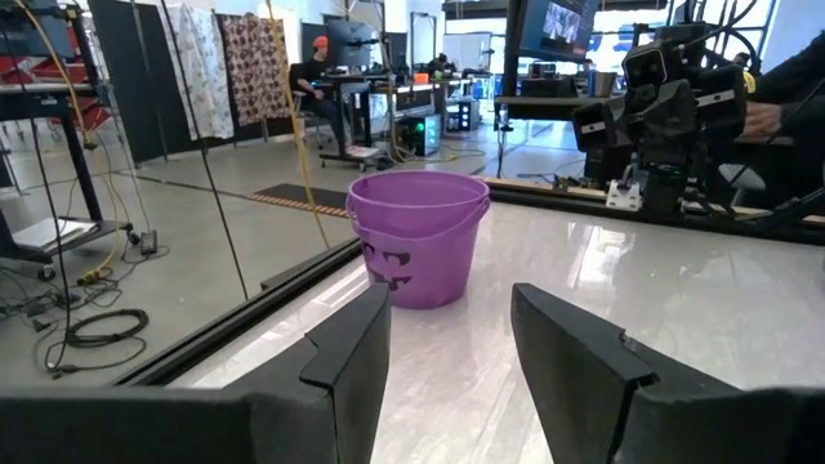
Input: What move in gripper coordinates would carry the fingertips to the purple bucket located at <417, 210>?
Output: 10 mm left / 52 mm down / 267 mm forward
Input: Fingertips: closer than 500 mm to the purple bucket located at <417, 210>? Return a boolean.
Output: true
